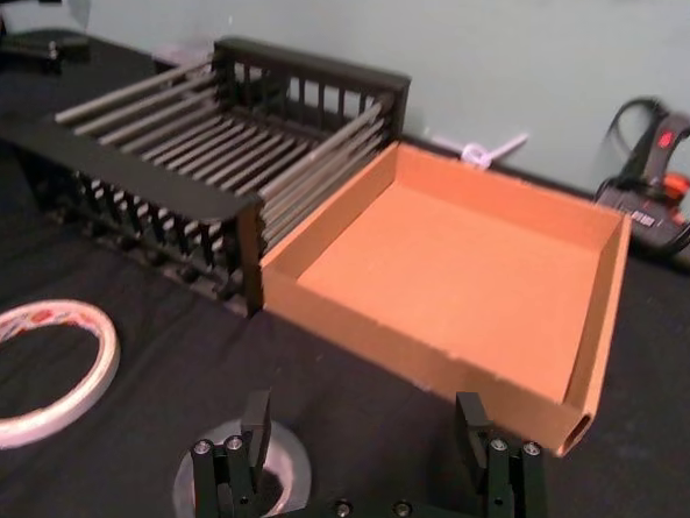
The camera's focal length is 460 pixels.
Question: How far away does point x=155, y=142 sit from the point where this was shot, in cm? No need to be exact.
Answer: 45

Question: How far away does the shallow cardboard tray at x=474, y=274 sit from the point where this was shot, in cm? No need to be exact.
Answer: 35

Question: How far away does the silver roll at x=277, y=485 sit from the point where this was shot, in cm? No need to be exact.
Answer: 22

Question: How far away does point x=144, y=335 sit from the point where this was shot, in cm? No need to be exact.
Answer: 29

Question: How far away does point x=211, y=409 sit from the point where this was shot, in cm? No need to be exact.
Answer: 25

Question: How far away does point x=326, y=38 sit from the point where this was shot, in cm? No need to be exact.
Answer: 53

